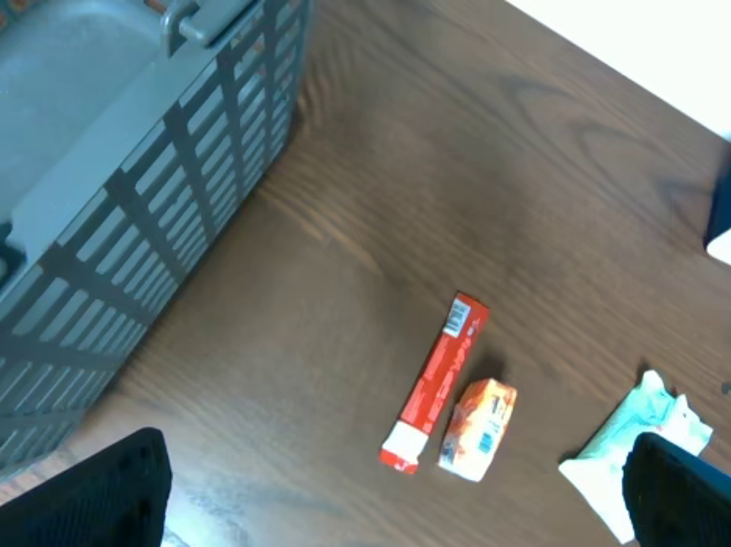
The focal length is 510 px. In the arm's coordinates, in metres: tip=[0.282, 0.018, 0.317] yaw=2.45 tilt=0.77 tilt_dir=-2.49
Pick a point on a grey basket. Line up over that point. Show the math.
Grey basket: at (52, 247)
Going straight down, the gripper lands at: (311, 435)
Offset right in the picture ≈ -0.111 m
Offset up in the picture ≈ 0.069 m
Picture right, in the arm's axes = (cos(yaw), sin(yaw)) = (cos(2.45), sin(2.45)) = (-0.770, 0.638)
Picture up, in the arm's axes = (-sin(yaw), cos(yaw)) = (-0.638, -0.770)
Move = offset right × picture right + offset up × picture up = -0.111 × (-0.770, 0.638) + 0.069 × (-0.638, -0.770) = (0.041, -0.124) m
New position = tip + move = (0.282, 0.018) + (0.041, -0.124) = (0.323, -0.106) m
Length of the move = √(0.041² + (-0.124)²) = 0.131 m
Lined up to begin with (within 0.02 m)? 0.131 ≥ 0.02, so no
